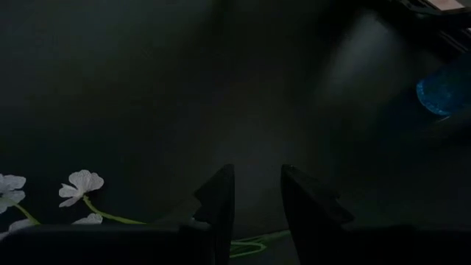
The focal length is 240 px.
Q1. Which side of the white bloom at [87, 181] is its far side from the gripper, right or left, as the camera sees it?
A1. left

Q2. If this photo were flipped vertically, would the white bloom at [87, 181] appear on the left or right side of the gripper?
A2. left

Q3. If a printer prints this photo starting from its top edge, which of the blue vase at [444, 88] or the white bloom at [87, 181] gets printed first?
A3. the blue vase

